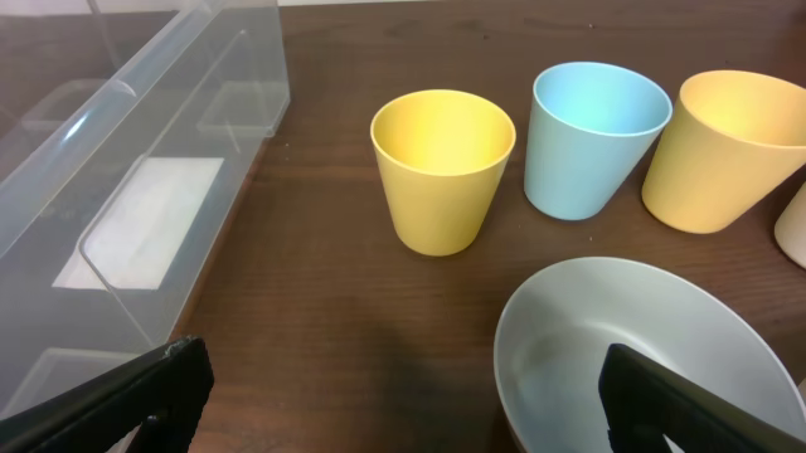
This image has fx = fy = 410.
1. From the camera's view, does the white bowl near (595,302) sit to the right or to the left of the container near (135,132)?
Right.
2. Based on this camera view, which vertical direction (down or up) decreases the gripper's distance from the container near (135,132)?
Up.
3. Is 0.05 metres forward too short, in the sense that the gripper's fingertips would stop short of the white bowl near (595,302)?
Yep.
